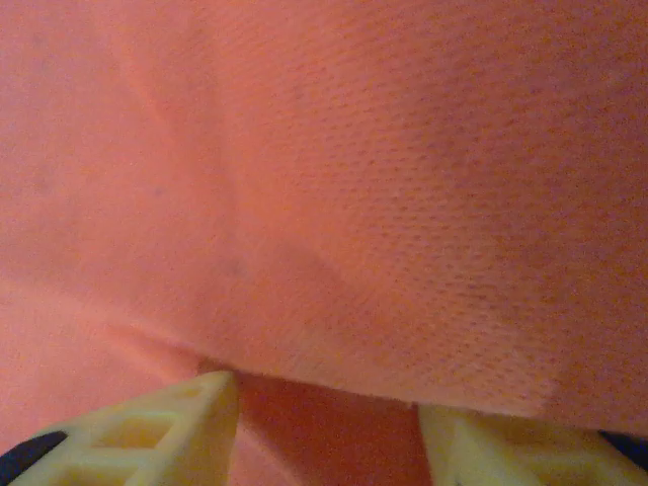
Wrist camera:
Q1. Where does the orange cloth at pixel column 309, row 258 sit laterally compared with the fingertips (centimetres)? Use a full sentence.
A1. The left-right offset of the orange cloth with respect to the end effector is 0.4 centimetres left.

Q2. Work out how far the orange cloth is from the camera's viewpoint. (in centimetres) Use a full sentence.
A2. By my estimate, the orange cloth is 8.6 centimetres from the camera.

